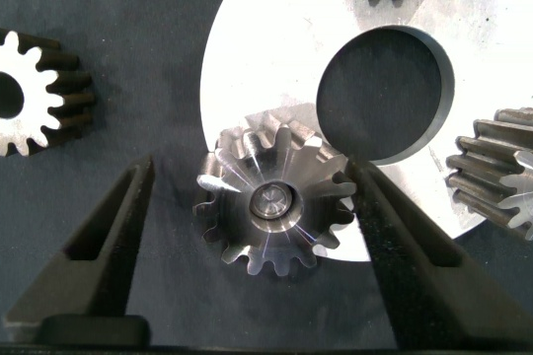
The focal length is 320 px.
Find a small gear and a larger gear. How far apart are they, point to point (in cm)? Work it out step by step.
Small gear: at (17, 83), depth ≈ 11.3 cm
Larger gear: at (494, 178), depth ≈ 10.8 cm
Offset across the image ≈ 17.0 cm
Depth offset = 11.3 − 10.8 = 0.5 cm
Distance = √(offset across the image² + depth offset²) = √(17.0² + 0.5²) = 17.0 cm
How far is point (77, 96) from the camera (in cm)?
11.6
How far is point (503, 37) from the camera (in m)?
0.116
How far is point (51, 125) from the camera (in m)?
0.107
